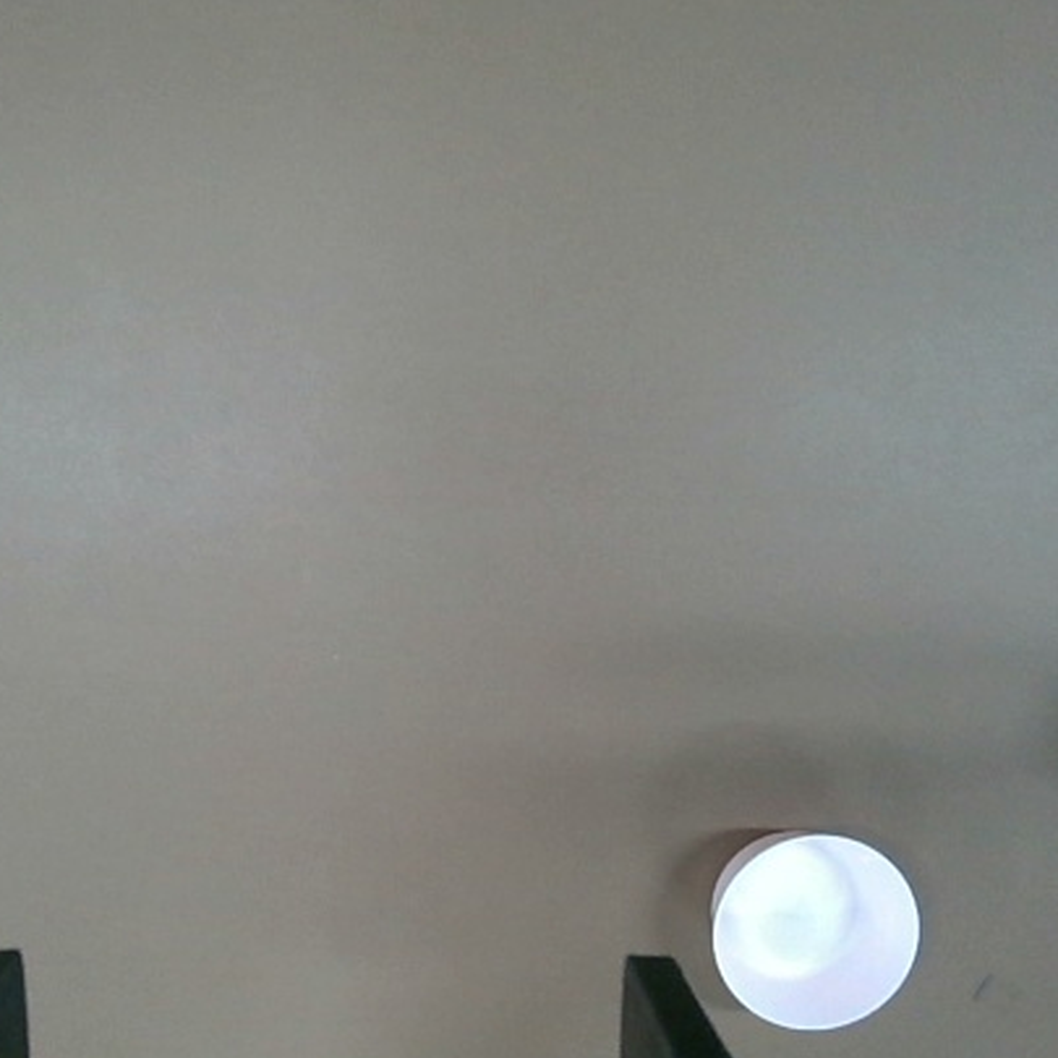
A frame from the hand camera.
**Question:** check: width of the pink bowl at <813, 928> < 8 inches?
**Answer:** Yes.

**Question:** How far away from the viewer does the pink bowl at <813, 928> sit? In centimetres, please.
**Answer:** 60.9

